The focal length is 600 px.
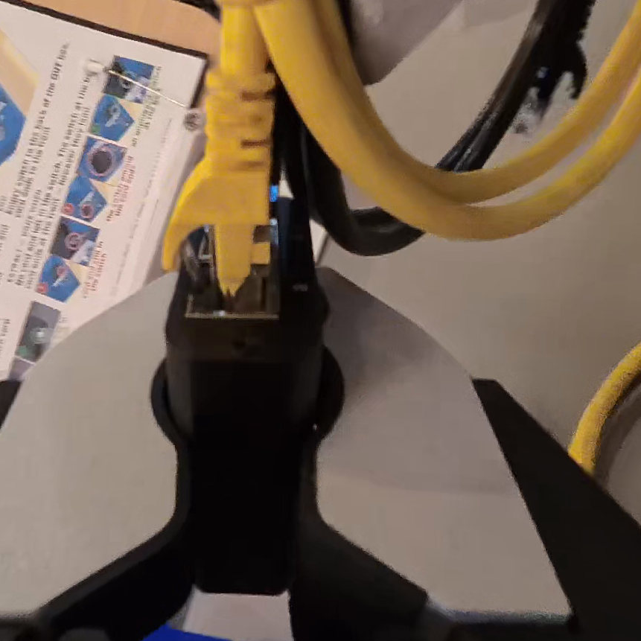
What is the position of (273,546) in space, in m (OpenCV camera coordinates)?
(-0.008, 0.036, 0.094)

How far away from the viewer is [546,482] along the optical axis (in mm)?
80

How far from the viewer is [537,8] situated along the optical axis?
11.5 centimetres

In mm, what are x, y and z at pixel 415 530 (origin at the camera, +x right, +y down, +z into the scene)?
(10, 25, 72)

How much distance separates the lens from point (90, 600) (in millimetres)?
62

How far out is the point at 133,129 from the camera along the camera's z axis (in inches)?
15.32

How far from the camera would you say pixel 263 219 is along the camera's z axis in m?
0.08

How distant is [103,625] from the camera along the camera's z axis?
65mm

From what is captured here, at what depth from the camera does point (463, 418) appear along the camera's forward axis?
0.293 feet

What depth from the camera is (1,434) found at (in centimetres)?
7.8

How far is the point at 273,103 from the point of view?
0.07 meters

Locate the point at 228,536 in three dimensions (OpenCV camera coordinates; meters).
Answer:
(-0.015, 0.034, 0.092)
